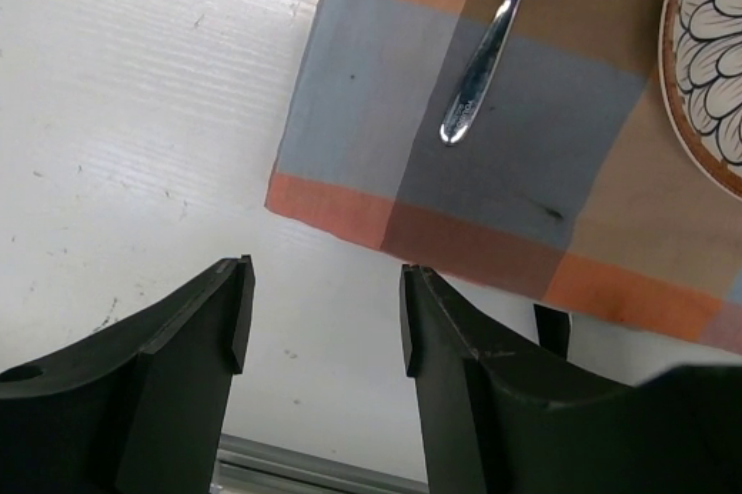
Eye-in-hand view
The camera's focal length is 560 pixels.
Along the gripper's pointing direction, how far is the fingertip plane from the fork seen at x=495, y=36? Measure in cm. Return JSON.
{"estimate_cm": 16.6}
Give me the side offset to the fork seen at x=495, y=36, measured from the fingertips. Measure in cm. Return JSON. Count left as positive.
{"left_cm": -8.1}
